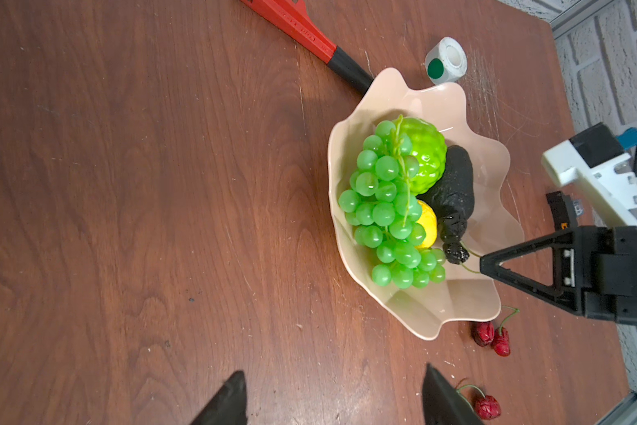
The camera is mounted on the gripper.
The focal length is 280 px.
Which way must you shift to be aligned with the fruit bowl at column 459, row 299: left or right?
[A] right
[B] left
A

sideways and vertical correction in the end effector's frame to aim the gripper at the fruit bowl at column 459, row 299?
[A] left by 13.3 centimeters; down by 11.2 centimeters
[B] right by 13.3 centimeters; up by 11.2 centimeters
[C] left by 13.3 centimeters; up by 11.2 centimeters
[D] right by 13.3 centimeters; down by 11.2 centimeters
D

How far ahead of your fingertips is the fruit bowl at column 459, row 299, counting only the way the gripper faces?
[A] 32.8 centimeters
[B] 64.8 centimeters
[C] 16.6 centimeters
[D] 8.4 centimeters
C

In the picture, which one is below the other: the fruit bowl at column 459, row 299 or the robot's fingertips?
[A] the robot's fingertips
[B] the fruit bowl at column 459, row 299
A

